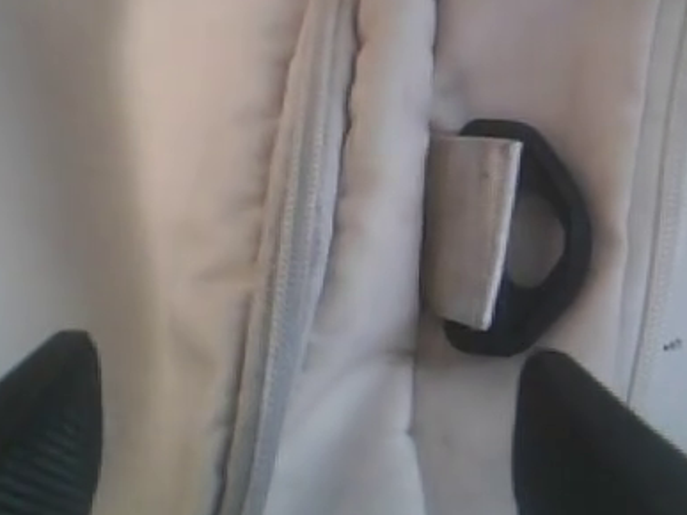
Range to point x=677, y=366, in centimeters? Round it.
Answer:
33 centimeters.
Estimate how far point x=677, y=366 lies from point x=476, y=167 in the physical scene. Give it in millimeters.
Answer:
193 millimeters.
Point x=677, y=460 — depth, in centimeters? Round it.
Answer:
9 centimeters.
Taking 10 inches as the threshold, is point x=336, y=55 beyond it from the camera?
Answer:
Nope.
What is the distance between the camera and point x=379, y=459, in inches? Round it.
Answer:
7 inches.
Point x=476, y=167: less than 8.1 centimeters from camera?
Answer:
Nope.
